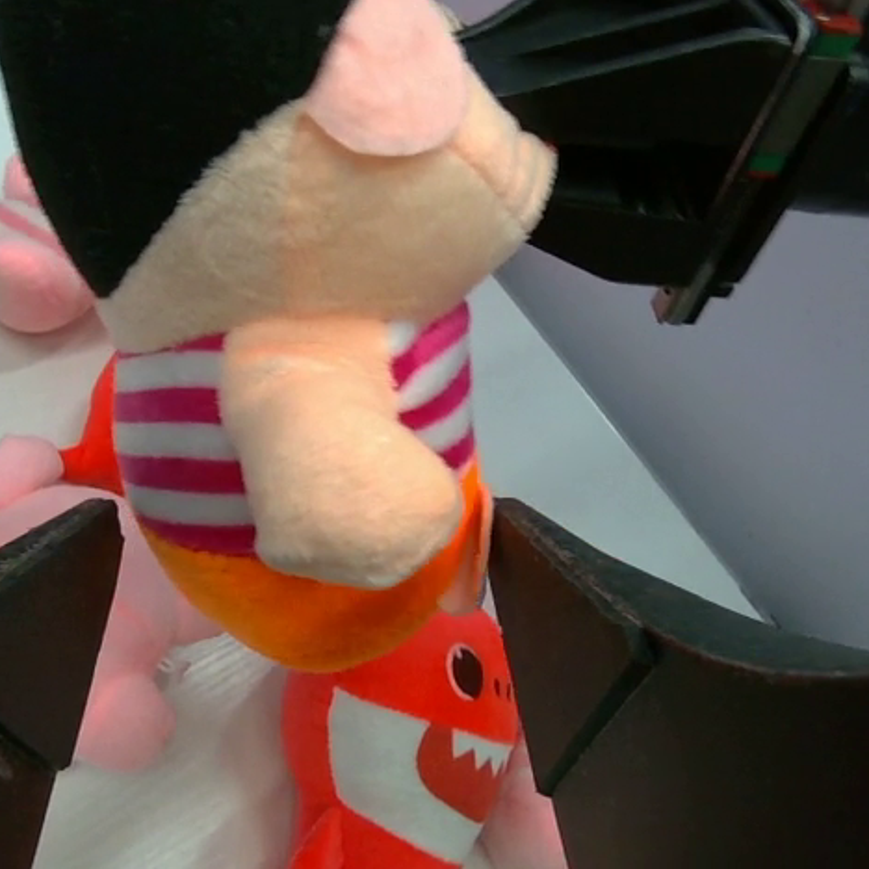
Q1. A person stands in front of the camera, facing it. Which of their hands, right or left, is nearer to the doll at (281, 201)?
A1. right

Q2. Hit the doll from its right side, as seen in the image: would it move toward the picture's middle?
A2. no

